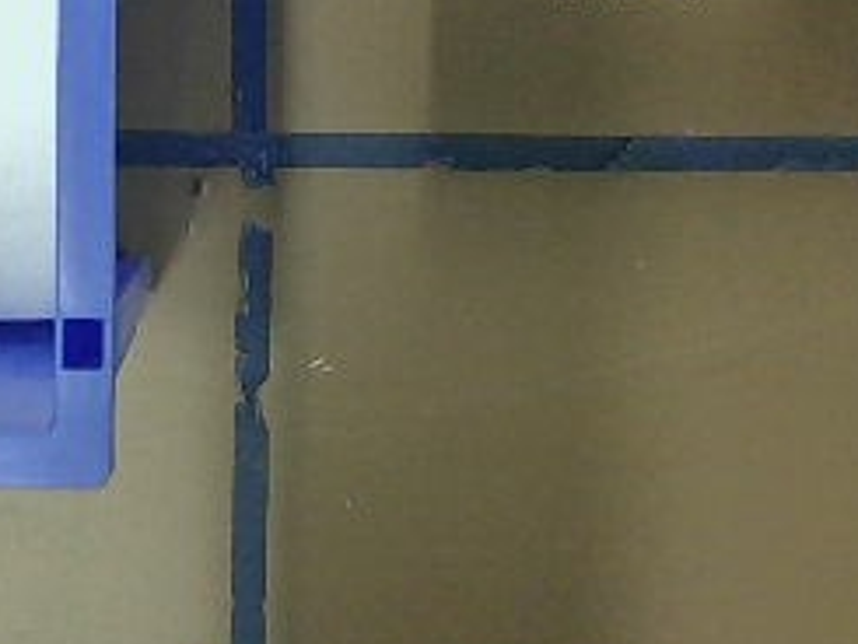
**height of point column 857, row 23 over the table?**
0 mm

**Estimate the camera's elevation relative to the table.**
457 mm

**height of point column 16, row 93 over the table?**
33 mm

